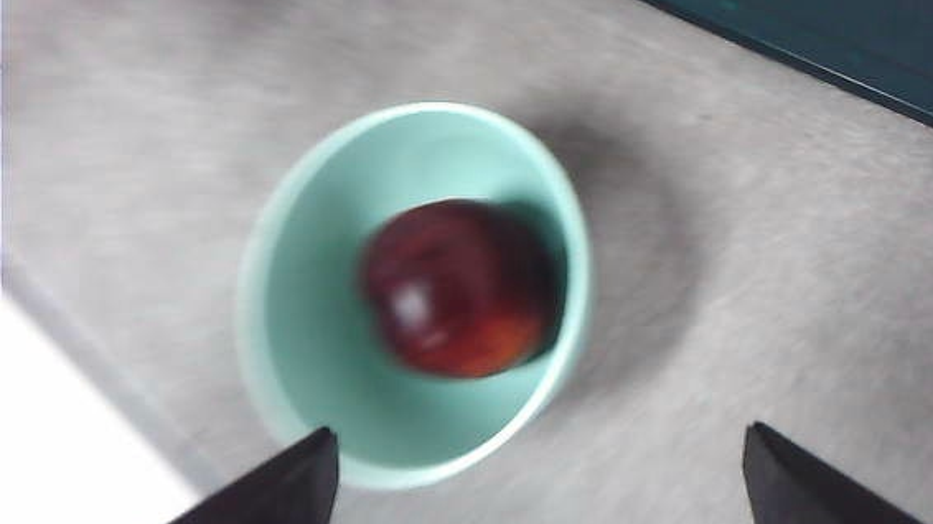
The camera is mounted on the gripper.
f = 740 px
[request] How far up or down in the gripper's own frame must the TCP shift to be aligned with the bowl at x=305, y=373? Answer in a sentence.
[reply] The TCP, moving up or down in the gripper frame to center on the bowl at x=305, y=373, needs to go 5.7 cm down.
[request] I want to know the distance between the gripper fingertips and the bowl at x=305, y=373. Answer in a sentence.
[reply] From the fingertips, the distance to the bowl at x=305, y=373 comes to 16.4 cm.
